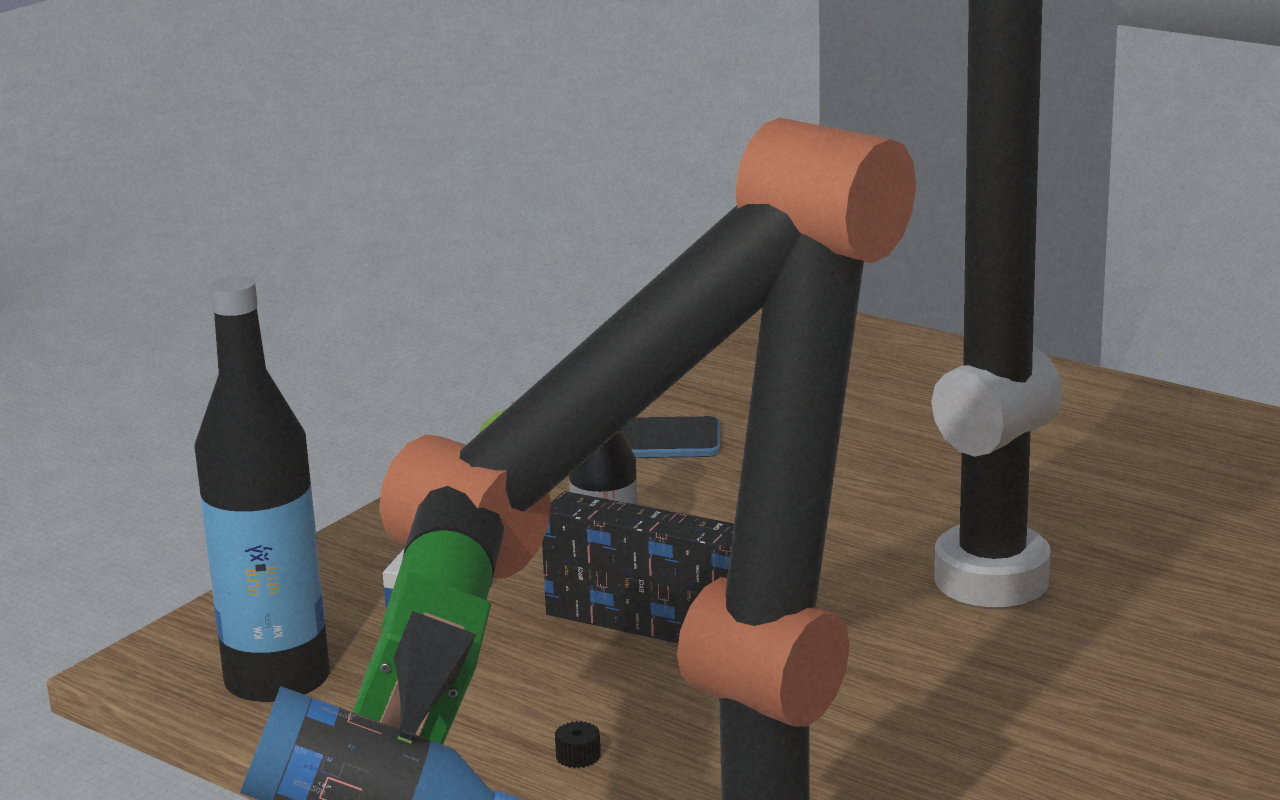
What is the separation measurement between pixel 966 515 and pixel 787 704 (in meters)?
0.478

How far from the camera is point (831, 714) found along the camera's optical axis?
1.567 metres

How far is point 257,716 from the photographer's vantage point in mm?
1591

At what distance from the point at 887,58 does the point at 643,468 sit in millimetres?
1677

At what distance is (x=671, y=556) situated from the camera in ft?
5.366

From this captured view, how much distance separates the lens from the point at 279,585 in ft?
5.166

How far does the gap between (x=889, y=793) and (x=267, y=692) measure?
17.55 inches

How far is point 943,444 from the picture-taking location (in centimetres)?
196.2

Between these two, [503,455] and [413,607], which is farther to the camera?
[503,455]

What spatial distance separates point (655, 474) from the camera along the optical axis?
1927 mm

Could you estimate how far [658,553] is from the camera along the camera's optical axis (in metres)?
1.640

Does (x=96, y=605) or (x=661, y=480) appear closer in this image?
(x=661, y=480)

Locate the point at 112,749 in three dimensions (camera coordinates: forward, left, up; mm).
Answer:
(2999, 694, -460)

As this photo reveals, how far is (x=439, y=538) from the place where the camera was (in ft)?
3.988

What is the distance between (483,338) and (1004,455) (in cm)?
268.2

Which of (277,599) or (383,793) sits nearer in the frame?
(383,793)

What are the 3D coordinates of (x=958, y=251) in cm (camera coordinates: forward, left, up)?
(351.1, -49.1, 22.9)

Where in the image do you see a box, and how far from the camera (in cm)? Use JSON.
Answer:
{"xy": [629, 564], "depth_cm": 165.5}
